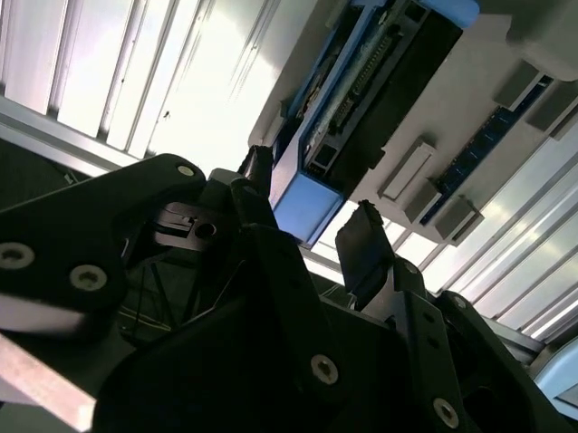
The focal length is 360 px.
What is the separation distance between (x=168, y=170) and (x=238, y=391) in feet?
0.201

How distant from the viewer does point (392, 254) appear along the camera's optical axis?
12.4 centimetres

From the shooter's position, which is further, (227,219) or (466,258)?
(466,258)

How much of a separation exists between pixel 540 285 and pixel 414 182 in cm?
20.4

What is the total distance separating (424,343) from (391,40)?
9.3cm

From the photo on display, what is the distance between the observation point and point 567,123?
25.7 centimetres

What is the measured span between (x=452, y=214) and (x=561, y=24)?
208mm

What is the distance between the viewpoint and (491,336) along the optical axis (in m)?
0.103

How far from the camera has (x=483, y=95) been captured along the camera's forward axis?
0.267 metres

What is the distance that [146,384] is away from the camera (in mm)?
57

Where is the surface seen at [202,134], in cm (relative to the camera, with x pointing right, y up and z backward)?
(-7.0, 6.7, -29.2)

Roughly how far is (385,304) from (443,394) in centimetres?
3.6

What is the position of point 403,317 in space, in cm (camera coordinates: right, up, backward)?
(2.9, -2.6, -9.1)

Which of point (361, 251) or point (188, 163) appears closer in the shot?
point (188, 163)

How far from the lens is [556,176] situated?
1.022ft

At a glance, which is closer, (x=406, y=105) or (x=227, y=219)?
(x=227, y=219)

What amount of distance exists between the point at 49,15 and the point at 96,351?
28.1 centimetres

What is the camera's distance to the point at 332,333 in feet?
0.234

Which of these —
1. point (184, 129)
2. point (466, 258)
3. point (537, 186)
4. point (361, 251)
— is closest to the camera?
point (361, 251)

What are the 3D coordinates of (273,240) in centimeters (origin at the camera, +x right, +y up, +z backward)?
(-0.4, -0.6, -8.9)

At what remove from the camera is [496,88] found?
265 millimetres

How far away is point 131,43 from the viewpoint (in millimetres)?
257

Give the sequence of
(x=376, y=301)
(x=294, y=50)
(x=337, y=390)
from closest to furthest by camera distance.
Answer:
(x=337, y=390), (x=376, y=301), (x=294, y=50)
